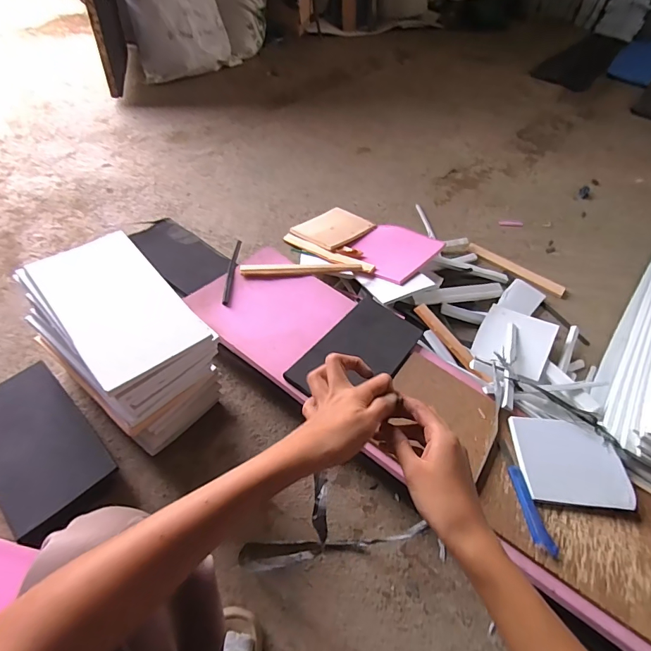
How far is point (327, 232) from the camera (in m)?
1.12
